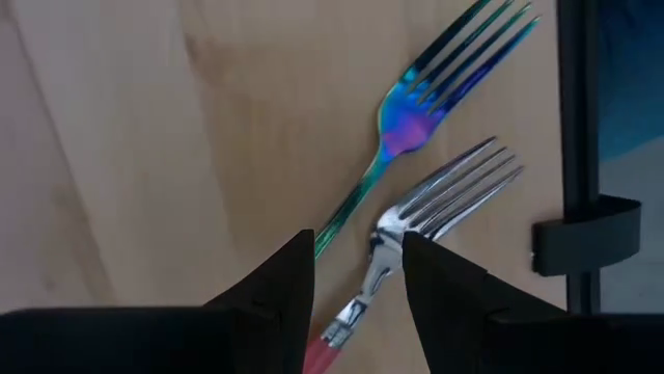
| remaining stroke from the jaw tips to the iridescent fork at (409,114) | 0.043 meters |
| L/R of the red-handled fork at (436,203) w.r.t. gripper | right |
| the black rail at (576,156) left-right relation to gripper | right |
| the iridescent fork at (409,114) left/right of gripper | right |
